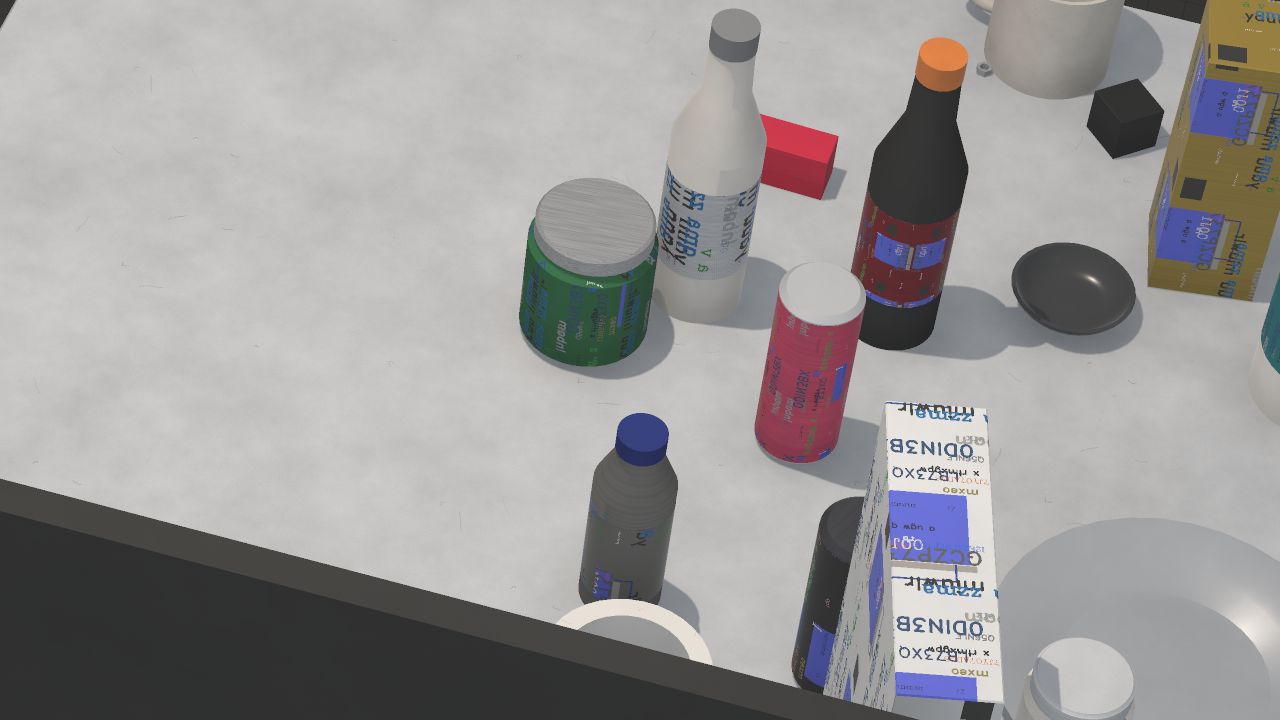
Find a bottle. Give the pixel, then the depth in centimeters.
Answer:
(712, 180), 246.2 centimeters

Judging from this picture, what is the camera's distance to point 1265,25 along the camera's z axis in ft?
8.206

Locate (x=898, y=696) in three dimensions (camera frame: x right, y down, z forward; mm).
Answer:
(128, 167, 1974)

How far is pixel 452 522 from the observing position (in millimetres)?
2421

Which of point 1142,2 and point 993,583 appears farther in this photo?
point 1142,2

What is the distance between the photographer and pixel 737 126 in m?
2.444

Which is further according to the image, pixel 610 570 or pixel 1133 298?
pixel 1133 298

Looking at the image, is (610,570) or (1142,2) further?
(1142,2)

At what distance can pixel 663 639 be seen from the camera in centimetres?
232.6

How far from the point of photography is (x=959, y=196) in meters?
2.474

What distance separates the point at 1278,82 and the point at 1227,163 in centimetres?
7.6

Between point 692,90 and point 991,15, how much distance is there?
8.51 inches

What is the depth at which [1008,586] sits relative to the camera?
2.405 metres

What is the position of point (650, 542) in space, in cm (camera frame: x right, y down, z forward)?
(0.6, 10.7, 233.1)

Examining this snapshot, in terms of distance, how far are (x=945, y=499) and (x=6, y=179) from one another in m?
0.793

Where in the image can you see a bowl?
[1073,288]

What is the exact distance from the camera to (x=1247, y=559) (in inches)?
96.10

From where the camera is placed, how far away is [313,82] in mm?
2674

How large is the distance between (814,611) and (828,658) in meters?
0.034
